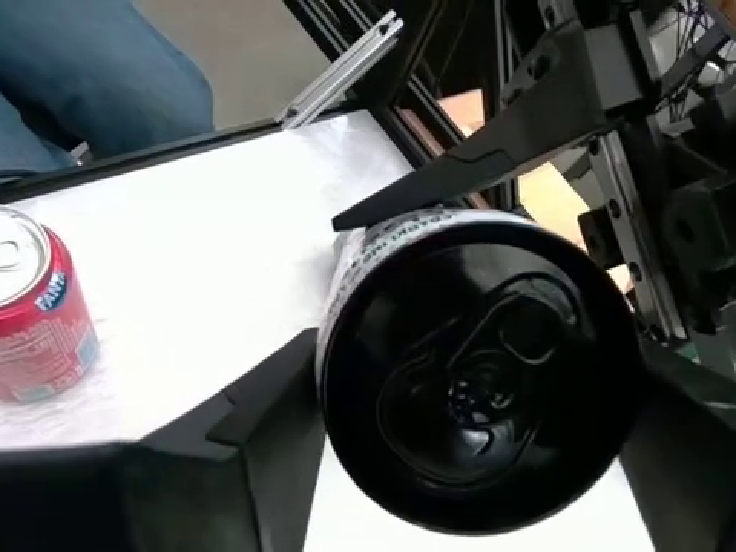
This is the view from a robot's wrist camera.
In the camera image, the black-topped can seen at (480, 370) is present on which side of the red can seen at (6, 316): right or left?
Right
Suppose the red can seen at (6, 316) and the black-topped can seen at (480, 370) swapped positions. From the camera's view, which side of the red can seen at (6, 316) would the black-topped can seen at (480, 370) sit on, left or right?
Left
